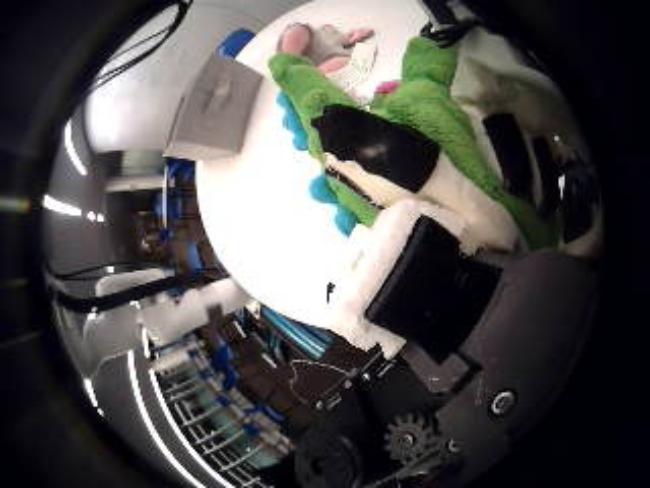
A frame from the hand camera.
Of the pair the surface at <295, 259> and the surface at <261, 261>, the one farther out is the surface at <261, 261>.
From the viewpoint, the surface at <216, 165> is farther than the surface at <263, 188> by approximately 0.113 m.
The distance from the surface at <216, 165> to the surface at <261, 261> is 0.359 m.
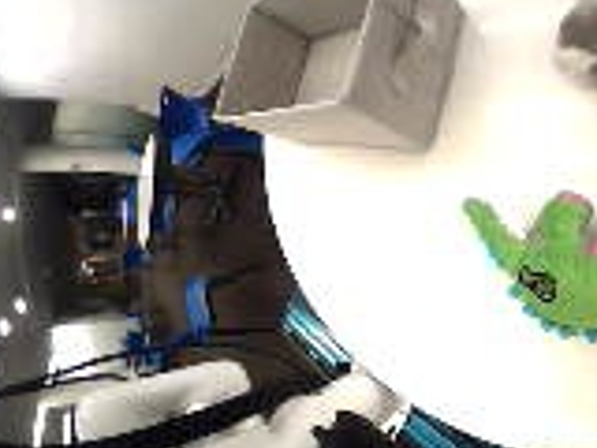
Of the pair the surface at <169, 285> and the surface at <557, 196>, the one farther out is the surface at <169, 285>.
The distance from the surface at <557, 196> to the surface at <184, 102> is 2.226 m.
